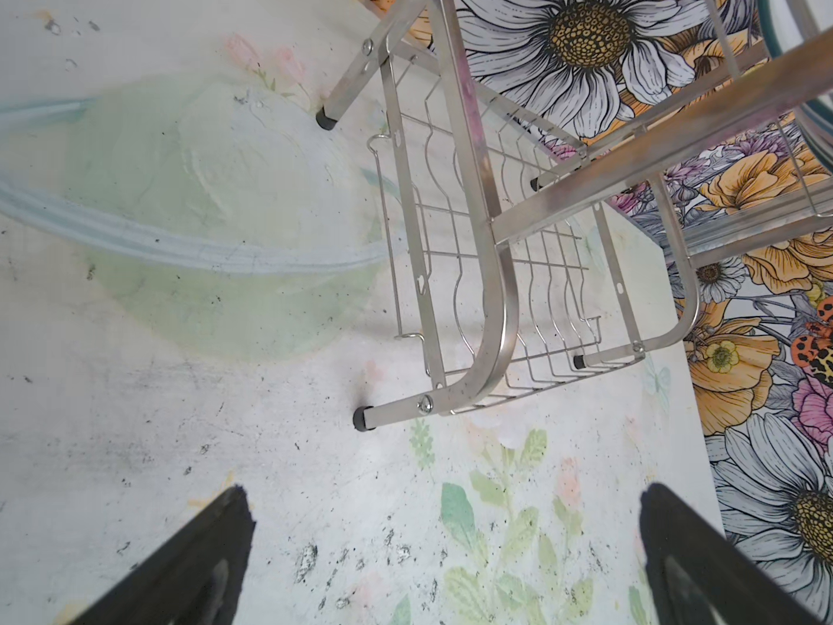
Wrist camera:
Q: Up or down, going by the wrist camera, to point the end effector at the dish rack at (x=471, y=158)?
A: Up.
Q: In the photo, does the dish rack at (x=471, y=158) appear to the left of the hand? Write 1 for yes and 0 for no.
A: 0
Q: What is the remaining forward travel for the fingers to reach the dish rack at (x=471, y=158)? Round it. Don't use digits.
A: Fifteen centimetres.
